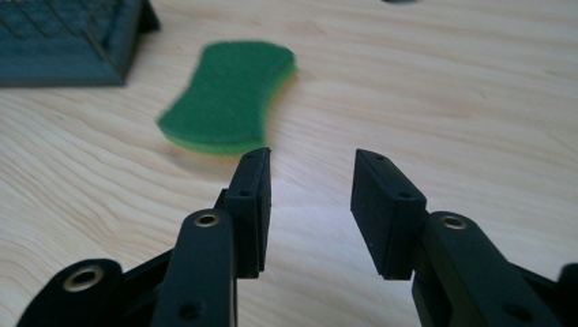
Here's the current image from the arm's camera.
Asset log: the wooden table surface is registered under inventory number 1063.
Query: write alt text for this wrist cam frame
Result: An open black gripper over a light wood surface, with a sponge and part of a dark rack-like object beyond it.
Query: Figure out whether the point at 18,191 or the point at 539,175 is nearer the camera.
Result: point at 539,175
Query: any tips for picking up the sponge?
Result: Squeeze gently across its narrow waist.
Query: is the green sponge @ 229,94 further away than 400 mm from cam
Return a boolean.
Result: False
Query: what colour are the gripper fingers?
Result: The gripper fingers are black.
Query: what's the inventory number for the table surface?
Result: Number 1063
